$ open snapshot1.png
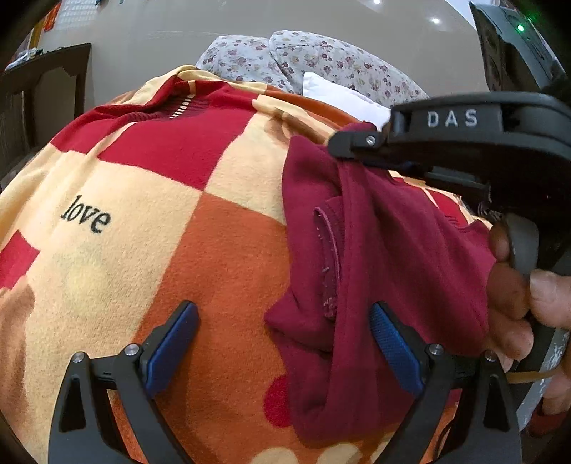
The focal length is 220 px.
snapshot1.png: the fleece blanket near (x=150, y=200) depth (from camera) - 12.9 cm
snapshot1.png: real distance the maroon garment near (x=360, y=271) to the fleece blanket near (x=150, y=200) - 13.9 cm
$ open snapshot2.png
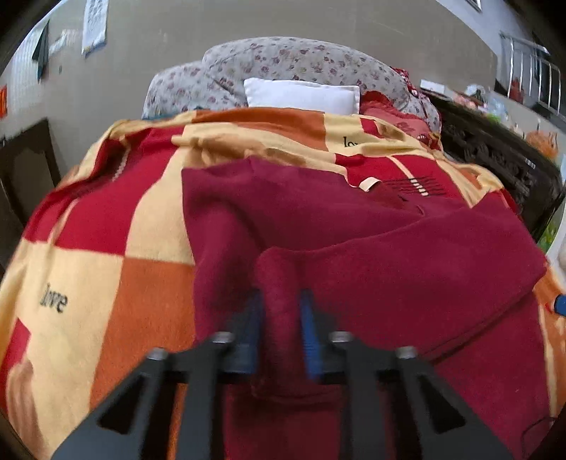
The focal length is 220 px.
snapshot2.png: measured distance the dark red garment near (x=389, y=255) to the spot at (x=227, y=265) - 10.2 cm
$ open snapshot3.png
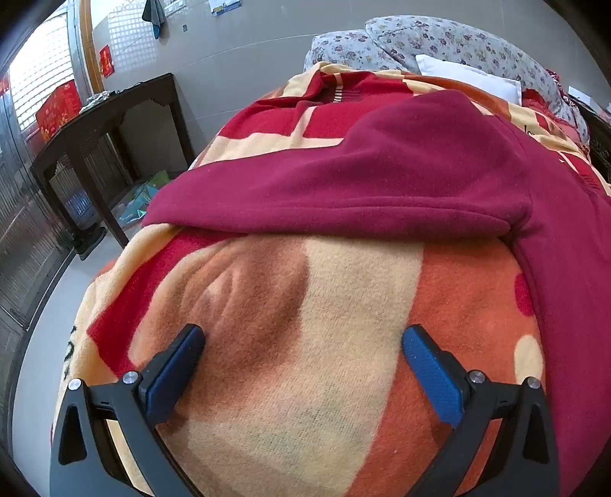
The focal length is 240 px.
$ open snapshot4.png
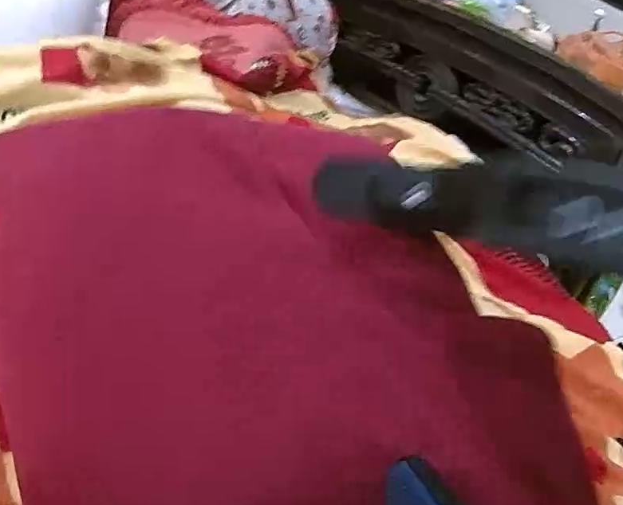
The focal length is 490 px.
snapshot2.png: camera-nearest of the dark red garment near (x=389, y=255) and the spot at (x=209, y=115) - The dark red garment near (x=389, y=255)
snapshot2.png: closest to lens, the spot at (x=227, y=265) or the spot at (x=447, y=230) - The spot at (x=227, y=265)
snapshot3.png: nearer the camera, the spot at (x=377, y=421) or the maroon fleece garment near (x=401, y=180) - The spot at (x=377, y=421)
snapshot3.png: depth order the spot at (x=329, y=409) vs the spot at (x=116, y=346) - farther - The spot at (x=116, y=346)
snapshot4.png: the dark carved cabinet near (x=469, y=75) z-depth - 101.0 cm
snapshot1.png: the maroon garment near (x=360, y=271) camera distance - 10.3 cm
